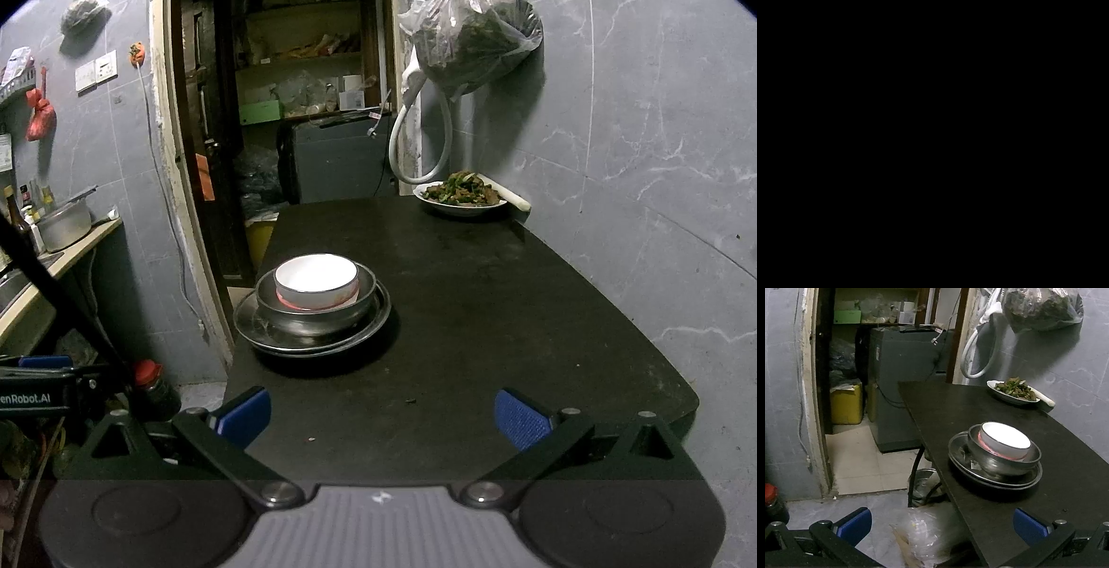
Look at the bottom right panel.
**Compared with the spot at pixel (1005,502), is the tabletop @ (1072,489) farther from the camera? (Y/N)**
Y

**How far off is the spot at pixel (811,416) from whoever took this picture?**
From where the picture was taken, the spot at pixel (811,416) is about 91.9 cm away.

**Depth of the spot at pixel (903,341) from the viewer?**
From the viewpoint of this photo, the spot at pixel (903,341) is 124.7 cm away.

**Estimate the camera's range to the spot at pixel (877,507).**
The distance between the lens and the spot at pixel (877,507) is 116.9 cm.

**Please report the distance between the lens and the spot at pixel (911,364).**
Relative to the camera, the spot at pixel (911,364) sits at a depth of 134.0 cm.

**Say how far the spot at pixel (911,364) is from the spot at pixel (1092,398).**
The straight-line distance between the spot at pixel (911,364) and the spot at pixel (1092,398) is 105.3 cm.

